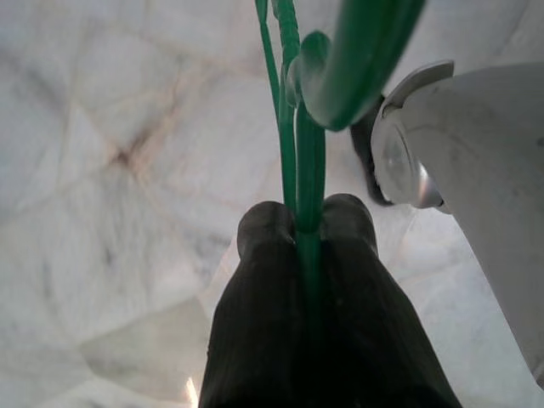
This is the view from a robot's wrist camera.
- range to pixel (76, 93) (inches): 25
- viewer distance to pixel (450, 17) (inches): 20
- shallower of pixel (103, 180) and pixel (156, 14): pixel (156, 14)
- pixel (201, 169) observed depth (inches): 25
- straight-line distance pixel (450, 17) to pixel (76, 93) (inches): 25
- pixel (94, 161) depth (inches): 26
